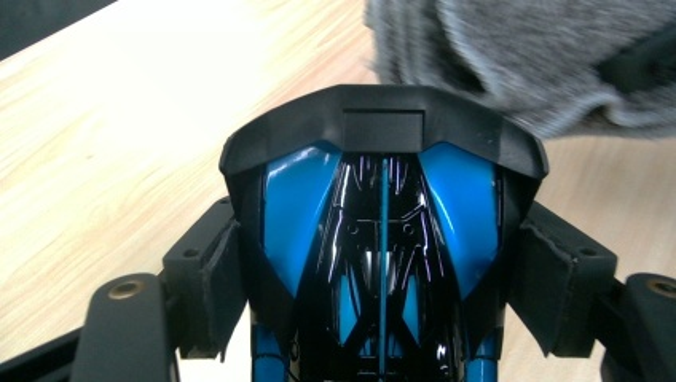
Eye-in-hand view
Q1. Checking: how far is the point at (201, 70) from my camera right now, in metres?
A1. Approximately 0.274 m

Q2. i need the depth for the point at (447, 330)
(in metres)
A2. Approximately 0.075 m

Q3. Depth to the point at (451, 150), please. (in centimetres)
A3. Approximately 7.2 cm

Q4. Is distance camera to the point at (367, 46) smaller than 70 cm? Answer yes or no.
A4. Yes

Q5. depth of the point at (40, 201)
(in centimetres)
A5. Approximately 21.8 cm

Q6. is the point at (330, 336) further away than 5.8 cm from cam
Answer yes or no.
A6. Yes

